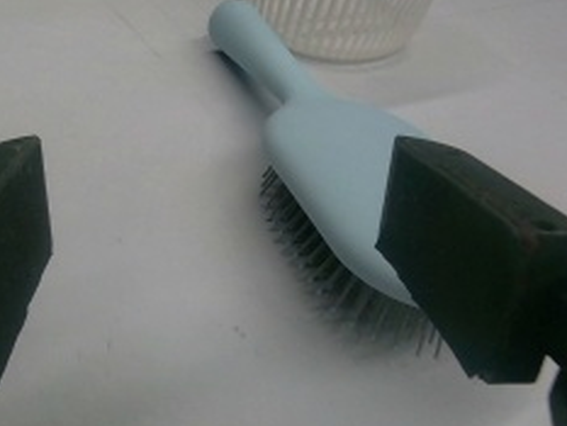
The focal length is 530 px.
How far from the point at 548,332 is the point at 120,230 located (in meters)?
0.14

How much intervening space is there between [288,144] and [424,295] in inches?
4.07

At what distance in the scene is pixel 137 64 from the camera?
27.6 centimetres

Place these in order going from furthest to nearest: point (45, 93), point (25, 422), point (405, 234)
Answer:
point (45, 93)
point (25, 422)
point (405, 234)

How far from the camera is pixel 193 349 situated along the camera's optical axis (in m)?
0.16

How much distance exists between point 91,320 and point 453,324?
0.11 m

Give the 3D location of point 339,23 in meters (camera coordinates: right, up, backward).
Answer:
(0.031, 0.109, -0.311)

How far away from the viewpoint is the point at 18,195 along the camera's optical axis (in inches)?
3.34

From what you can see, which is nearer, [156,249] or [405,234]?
[405,234]

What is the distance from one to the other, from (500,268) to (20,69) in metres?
0.24

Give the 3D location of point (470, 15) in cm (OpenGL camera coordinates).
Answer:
(15.2, 16.4, -46.8)

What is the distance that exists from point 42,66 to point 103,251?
12.6cm

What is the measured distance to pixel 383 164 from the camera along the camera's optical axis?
199mm

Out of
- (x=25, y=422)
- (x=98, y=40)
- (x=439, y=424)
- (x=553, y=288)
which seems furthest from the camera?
(x=98, y=40)

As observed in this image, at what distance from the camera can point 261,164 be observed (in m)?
0.24

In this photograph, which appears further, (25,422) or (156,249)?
(156,249)

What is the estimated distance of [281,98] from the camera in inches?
9.78

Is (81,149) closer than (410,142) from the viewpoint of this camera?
No

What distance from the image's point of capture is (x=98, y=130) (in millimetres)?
227

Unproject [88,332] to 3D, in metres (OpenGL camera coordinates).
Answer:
(-0.060, -0.037, -0.156)

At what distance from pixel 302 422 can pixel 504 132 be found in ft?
0.76

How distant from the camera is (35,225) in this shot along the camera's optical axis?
0.309 feet

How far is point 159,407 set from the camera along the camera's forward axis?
0.15 m
